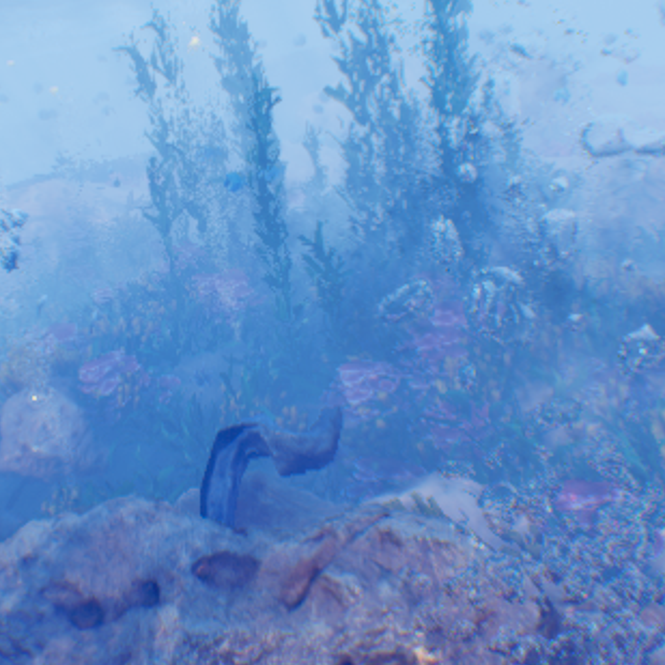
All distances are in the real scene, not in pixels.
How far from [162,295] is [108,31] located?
57315mm

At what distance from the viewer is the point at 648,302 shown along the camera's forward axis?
12.7m

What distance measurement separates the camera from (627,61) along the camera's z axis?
64.3 metres

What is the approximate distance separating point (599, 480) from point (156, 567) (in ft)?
18.9

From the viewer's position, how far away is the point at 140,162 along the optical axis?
3009 cm

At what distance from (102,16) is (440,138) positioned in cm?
4698

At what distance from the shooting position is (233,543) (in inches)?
281

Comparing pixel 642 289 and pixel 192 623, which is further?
pixel 642 289

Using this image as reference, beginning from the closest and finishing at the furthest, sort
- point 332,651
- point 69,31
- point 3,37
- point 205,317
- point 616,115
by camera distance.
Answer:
point 332,651, point 205,317, point 616,115, point 3,37, point 69,31

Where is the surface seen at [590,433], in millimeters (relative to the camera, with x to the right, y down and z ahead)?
(3628, 1363, 11433)

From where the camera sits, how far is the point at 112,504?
767 cm

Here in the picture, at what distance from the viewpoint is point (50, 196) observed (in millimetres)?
24526

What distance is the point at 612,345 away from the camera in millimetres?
12470

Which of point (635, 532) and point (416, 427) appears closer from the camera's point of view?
point (635, 532)

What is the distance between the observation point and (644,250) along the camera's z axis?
57.9ft

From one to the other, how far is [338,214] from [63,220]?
10.1m

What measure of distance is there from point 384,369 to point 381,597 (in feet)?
24.6

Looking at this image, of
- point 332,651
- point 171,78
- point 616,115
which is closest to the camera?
point 332,651

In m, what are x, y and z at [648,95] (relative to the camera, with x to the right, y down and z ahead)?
(16.20, -12.80, 38.92)

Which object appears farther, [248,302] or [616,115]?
[616,115]

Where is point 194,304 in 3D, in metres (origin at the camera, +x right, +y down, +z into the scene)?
(-3.27, -0.69, 15.77)

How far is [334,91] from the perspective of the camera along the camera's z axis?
617 inches

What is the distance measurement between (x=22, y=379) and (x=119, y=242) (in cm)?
1238
